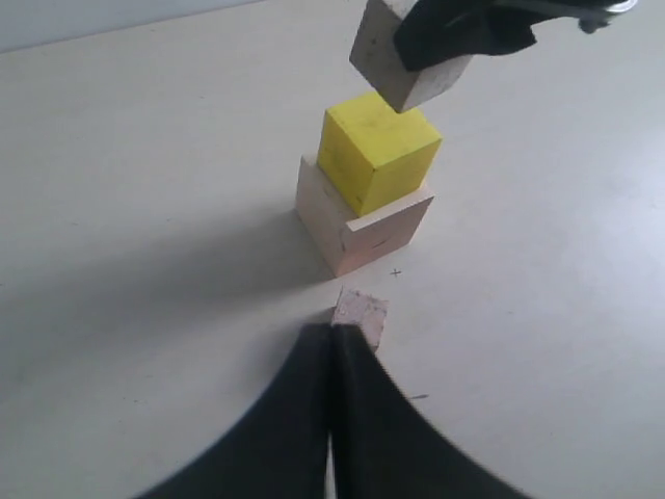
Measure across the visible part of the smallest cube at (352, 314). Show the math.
True size ≈ 3.9 cm
Opposite edges: (335, 308), (384, 327)
Size in the image = sqrt((384 - 335)^2 + (327 - 308)^2) = 53 px
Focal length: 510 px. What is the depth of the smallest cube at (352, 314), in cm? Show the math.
Depth = focal length * true size / size in the image = 510 * 3.9 / 53 = 37.5 cm
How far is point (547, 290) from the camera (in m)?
0.464
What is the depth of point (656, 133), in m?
0.590
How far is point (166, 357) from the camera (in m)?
0.391
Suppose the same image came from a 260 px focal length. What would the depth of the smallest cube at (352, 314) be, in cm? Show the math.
Depth = focal length * true size / size in the image = 260 * 3.9 / 53 = 19.1 cm
